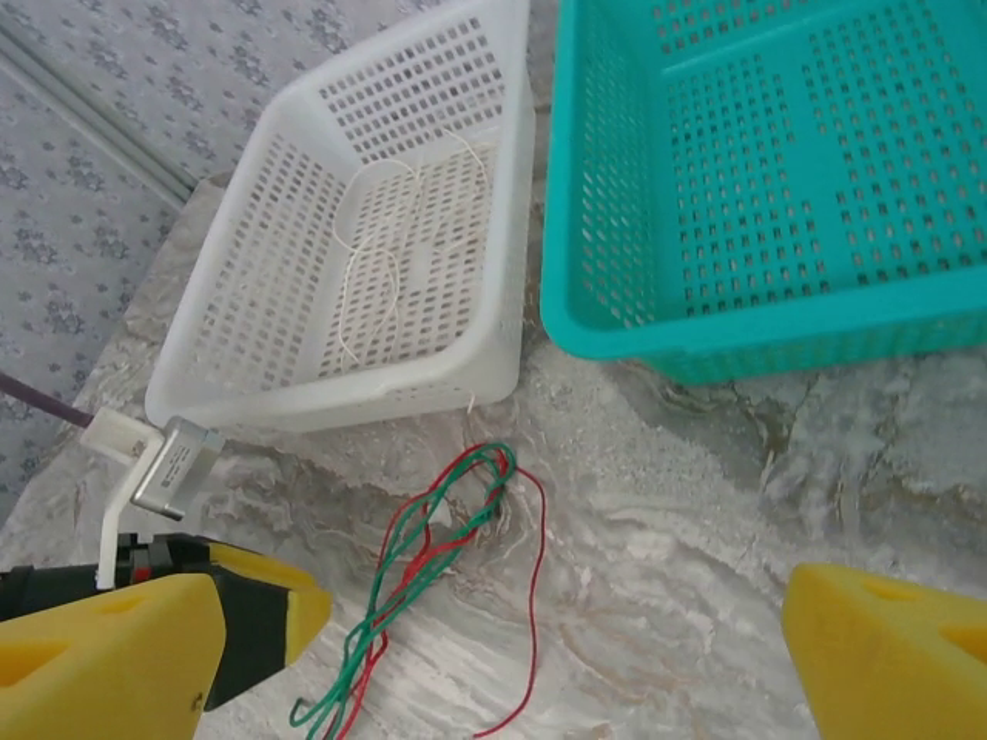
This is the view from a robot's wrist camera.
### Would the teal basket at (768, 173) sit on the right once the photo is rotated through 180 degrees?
No.

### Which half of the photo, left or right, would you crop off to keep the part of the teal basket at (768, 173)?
Left.

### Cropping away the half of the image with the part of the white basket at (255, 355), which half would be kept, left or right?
Right.

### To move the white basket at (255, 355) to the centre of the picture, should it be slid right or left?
Right.

